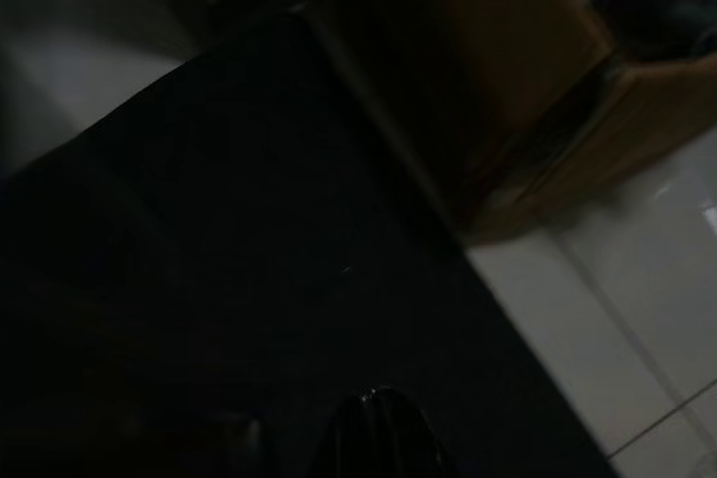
1. the depth at the floor tile seen at <554, 309>?
It's roughly 655 mm from the lens.
2. Need to know how long the floor tile seen at <554, 309> is before moving on.
Best guess, 285 mm.
